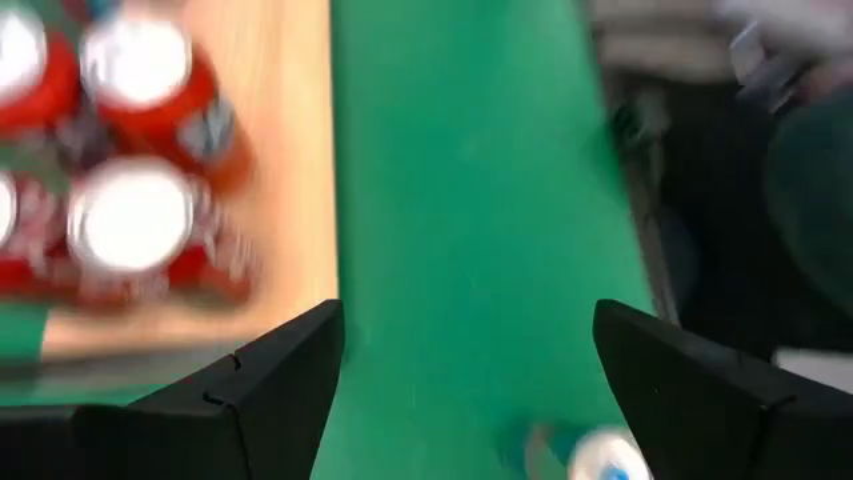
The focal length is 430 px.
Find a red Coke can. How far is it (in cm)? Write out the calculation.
Pixel: (51, 126)
Opposite edges: (57, 34), (57, 163)
Apparent span = 163 - 34 = 129 px
Physical span ≈ 6.9 cm
Depth = focal length * physical span / apparent span = 430 * 6.9 / 129 = 23.0 cm
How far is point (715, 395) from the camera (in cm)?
6.8
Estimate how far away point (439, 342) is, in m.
0.372
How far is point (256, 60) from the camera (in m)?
0.375
